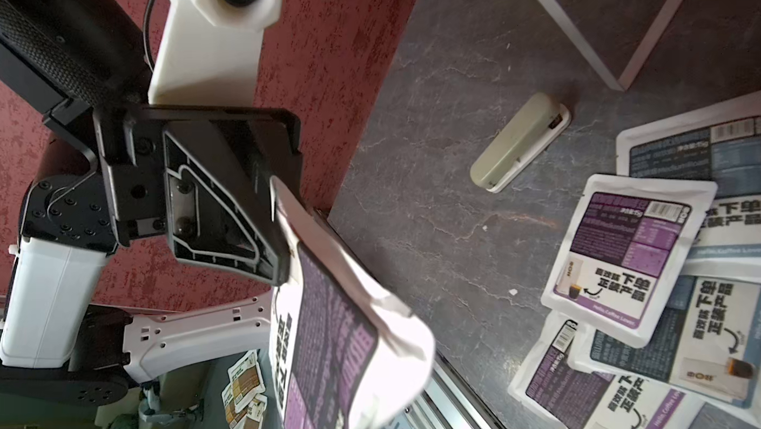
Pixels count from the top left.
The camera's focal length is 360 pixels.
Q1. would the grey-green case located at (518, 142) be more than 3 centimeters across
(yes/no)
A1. Yes

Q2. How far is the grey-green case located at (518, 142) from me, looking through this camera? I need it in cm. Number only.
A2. 37.3

